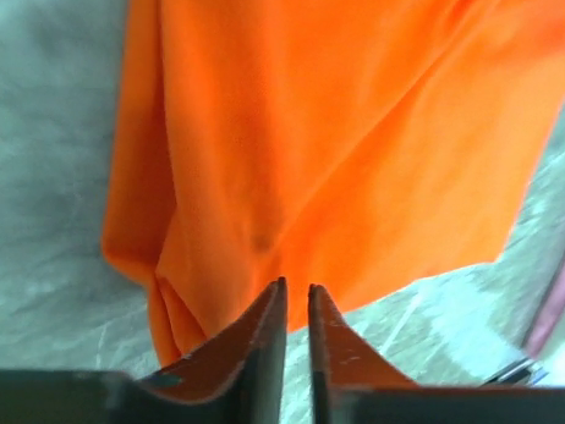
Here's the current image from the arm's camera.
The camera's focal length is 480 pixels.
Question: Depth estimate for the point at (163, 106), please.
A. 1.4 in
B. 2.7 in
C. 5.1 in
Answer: C.

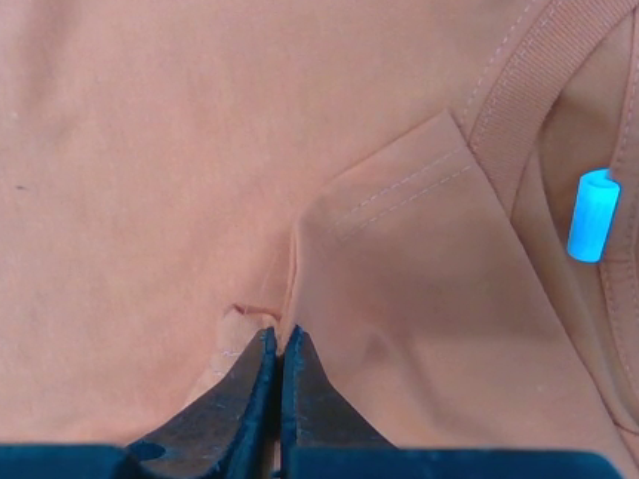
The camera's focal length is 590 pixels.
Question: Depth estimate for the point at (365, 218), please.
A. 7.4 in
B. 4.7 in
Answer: A.

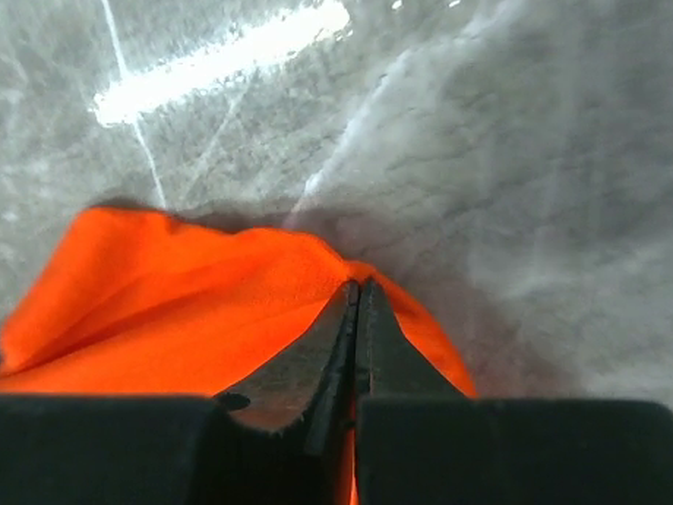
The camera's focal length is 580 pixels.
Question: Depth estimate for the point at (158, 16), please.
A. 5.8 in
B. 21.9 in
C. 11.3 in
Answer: A.

